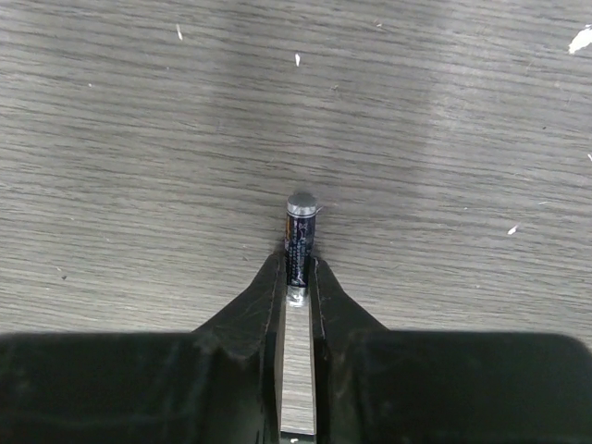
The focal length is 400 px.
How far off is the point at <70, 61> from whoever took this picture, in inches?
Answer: 4.7 in.
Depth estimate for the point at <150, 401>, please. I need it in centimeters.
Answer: 3.2 cm.
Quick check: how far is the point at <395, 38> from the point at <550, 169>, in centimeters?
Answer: 6.8 cm.
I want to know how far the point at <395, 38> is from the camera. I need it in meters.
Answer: 0.113 m.
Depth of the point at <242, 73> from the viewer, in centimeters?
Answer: 12.0 cm.
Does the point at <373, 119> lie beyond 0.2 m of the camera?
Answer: No.
